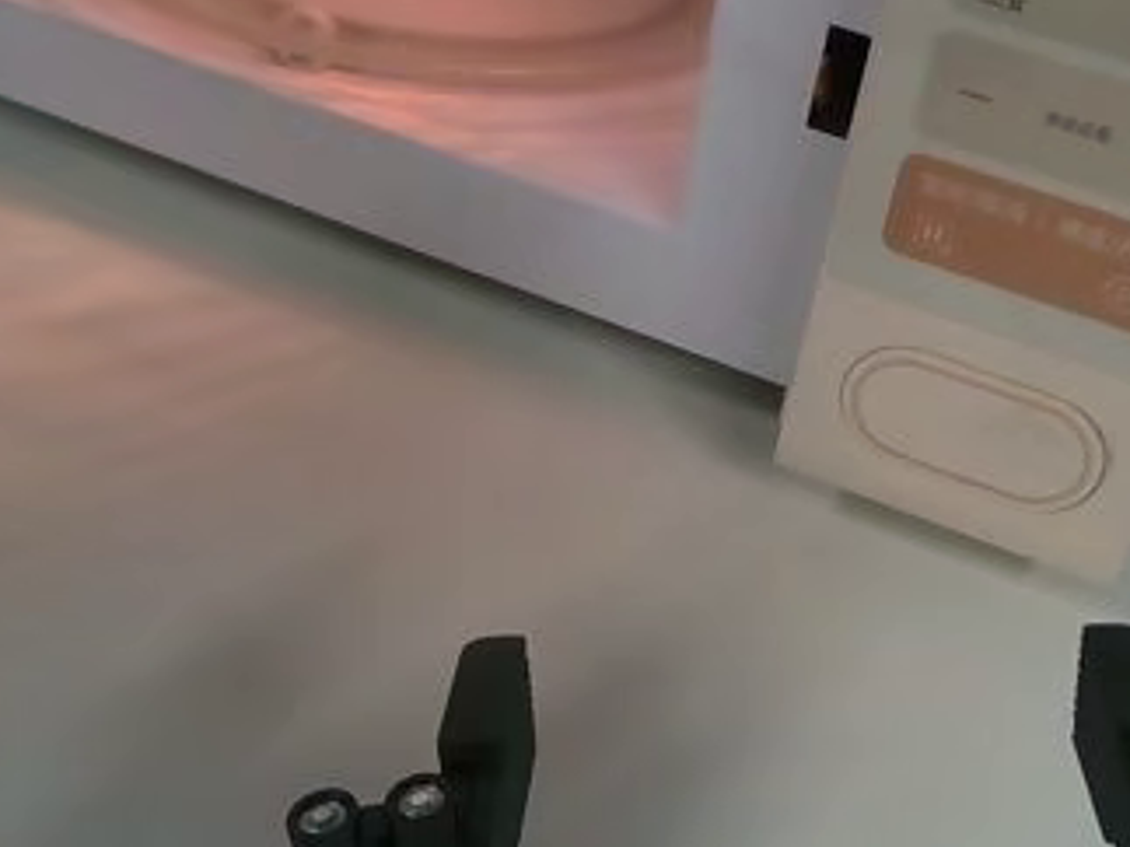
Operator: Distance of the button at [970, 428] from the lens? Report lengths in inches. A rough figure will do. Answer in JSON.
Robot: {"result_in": 12}
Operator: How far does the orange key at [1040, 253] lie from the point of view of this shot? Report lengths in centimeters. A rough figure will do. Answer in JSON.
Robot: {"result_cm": 27}
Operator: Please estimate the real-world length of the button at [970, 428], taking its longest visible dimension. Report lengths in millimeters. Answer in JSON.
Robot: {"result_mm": 58}
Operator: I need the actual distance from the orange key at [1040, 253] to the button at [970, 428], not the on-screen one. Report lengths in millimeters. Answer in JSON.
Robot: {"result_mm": 45}
